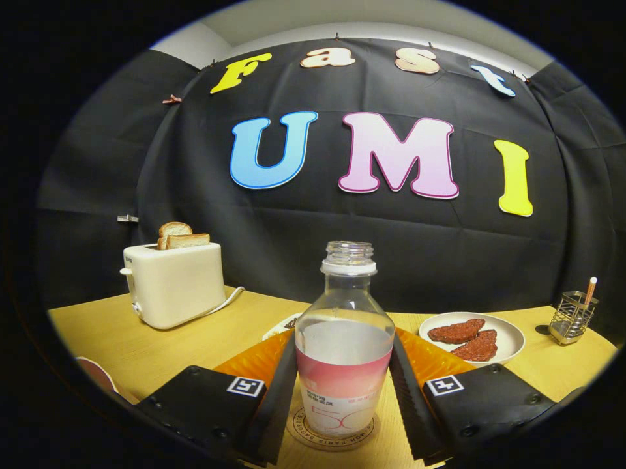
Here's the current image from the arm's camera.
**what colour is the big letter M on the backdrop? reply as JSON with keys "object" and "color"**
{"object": "letter M", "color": "pink"}

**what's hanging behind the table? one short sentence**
A black cloth backdrop with colourful letters on it hangs behind the table.

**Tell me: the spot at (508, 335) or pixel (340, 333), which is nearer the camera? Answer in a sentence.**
The spot at (508, 335) and pixel (340, 333) differ in depth, and the closer of them is pixel (340, 333).

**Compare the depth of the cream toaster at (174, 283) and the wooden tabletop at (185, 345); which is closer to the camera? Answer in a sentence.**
Comparing the cream toaster at (174, 283) and the wooden tabletop at (185, 345), the smaller distance from the camera belongs to the wooden tabletop.

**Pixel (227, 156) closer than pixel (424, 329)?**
No.

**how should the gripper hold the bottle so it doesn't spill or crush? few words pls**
Gently around the body, kept upright

